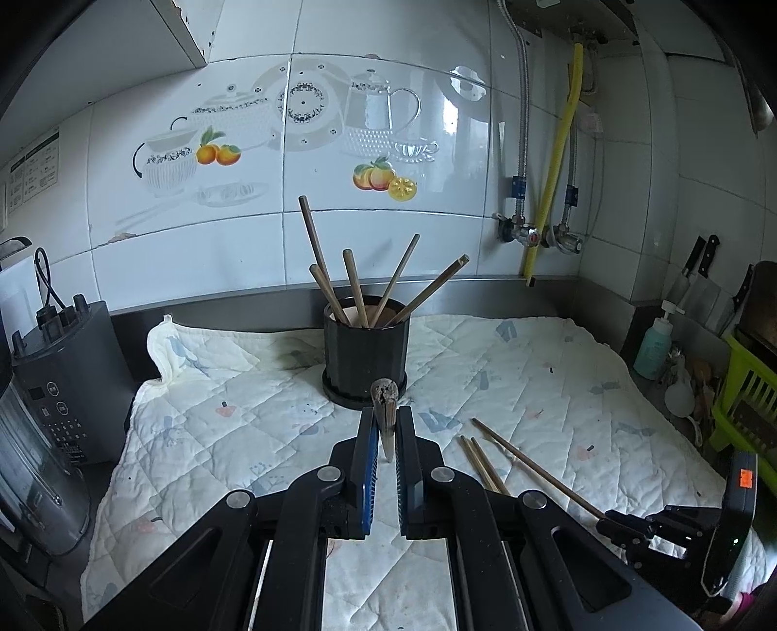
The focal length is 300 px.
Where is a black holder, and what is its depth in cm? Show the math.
Position in the image: (360, 356)
Endpoints: (325, 356), (405, 359)
Size in the image = sqrt((405 - 325)^2 + (359 - 356)^2) = 80 px
Actual size: about 9.8 cm
Depth = focal length * actual size / size in the image = 300 * 9.8 / 80 = 36.8 cm
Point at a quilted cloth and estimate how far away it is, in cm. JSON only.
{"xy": [238, 410], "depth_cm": 33.4}
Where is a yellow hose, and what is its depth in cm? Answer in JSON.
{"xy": [562, 132], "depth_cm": 36.6}
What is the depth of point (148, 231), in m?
0.306
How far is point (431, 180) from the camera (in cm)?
42.2
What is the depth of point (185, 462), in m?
0.248
